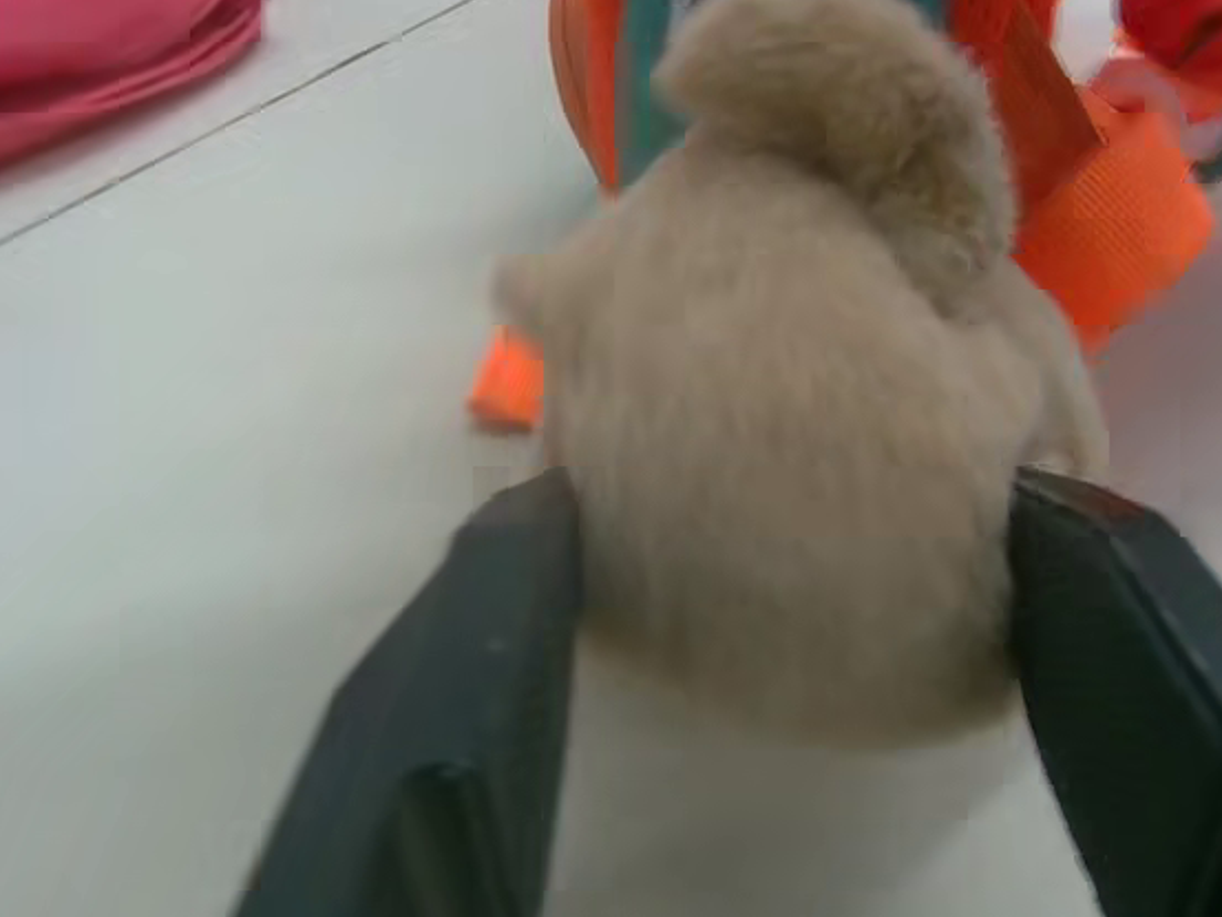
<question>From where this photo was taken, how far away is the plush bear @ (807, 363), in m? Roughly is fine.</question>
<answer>Looks like 0.08 metres.</answer>
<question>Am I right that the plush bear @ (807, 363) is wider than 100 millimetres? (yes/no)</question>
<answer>No.</answer>
